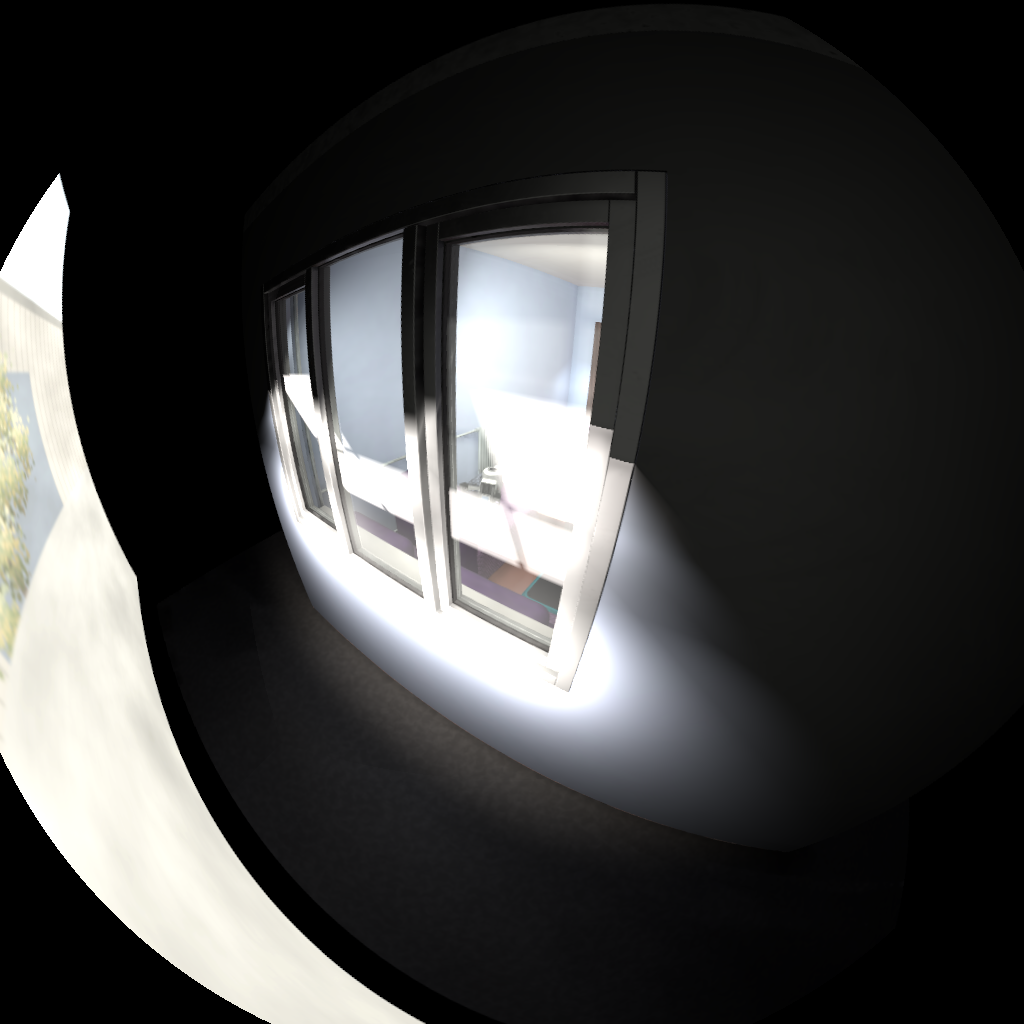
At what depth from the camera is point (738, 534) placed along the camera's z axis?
49.9 cm

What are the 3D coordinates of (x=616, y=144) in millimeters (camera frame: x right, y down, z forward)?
(171, -600, 302)

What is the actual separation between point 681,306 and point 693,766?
4.157 feet

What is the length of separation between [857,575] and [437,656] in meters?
1.41

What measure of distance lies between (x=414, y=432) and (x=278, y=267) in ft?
3.41

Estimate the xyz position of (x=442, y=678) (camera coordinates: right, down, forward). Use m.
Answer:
(-0.317, 0.760, 1.409)

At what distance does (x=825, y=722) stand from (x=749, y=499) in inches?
27.30

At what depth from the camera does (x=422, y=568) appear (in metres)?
1.07

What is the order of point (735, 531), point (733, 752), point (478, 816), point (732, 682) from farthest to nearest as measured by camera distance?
point (478, 816)
point (733, 752)
point (732, 682)
point (735, 531)

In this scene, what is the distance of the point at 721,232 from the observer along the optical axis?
12.24 inches

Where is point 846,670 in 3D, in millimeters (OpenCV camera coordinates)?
(730, 346, 426)

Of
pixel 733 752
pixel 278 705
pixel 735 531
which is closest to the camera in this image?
pixel 735 531

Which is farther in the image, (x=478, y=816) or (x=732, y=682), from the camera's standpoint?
(x=478, y=816)

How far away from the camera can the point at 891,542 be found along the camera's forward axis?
32.0 cm

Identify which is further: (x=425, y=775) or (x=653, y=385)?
(x=425, y=775)

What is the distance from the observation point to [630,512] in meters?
0.60

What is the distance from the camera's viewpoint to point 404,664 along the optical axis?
161.0 cm

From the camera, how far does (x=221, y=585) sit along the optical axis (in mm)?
2308

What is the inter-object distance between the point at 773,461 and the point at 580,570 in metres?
0.47

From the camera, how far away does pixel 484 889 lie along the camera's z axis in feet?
2.79

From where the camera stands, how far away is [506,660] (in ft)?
3.41

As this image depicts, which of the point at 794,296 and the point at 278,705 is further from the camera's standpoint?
the point at 278,705

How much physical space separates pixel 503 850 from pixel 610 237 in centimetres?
214.8
